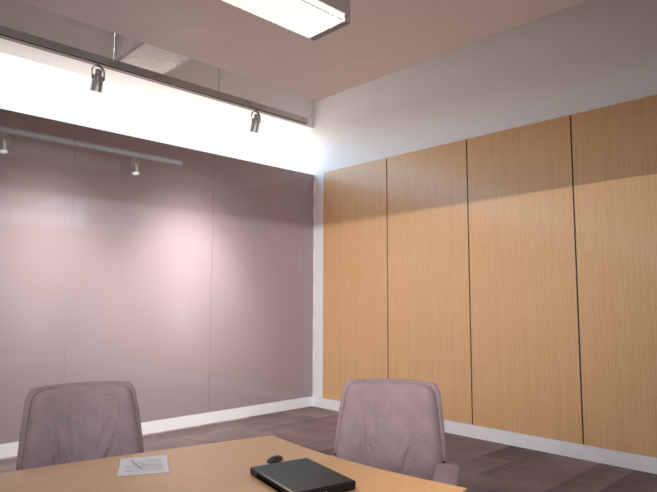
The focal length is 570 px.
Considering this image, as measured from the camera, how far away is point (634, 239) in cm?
470

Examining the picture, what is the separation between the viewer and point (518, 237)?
544 cm

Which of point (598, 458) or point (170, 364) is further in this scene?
point (170, 364)

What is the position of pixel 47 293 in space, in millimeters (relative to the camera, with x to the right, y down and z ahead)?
(-2568, 431, 5205)

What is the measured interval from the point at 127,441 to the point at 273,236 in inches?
179

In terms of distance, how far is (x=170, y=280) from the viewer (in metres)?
6.07

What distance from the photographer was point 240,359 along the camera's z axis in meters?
6.62

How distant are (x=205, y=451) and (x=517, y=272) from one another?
3.96 metres

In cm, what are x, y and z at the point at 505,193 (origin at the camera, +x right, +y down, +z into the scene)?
(174, -52, 557)

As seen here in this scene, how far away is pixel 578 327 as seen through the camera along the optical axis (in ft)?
16.4

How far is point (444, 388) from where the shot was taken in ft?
19.4

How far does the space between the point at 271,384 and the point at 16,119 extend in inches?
156

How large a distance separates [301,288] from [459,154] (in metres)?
2.68

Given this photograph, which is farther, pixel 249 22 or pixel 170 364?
pixel 170 364

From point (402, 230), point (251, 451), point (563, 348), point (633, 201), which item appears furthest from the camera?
point (402, 230)

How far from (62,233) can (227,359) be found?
227 cm

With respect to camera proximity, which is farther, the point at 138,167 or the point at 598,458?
the point at 138,167

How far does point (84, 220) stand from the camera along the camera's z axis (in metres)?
5.48

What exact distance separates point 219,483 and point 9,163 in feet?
14.2

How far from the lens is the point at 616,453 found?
15.4 feet

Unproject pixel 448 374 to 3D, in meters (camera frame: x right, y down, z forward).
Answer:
(1.25, 1.33, 5.89)

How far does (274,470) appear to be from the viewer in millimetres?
1918

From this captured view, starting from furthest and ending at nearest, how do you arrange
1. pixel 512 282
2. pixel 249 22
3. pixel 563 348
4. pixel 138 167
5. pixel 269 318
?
pixel 269 318 → pixel 138 167 → pixel 512 282 → pixel 563 348 → pixel 249 22
